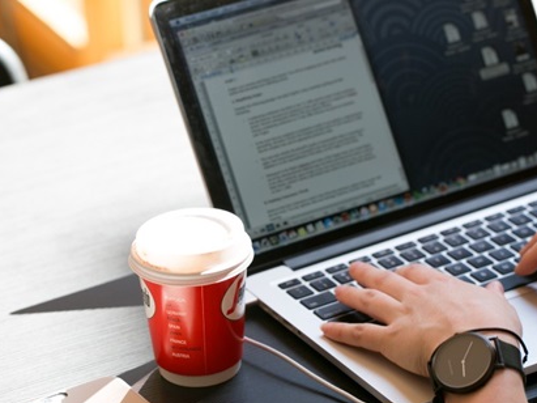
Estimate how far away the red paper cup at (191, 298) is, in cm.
137.4
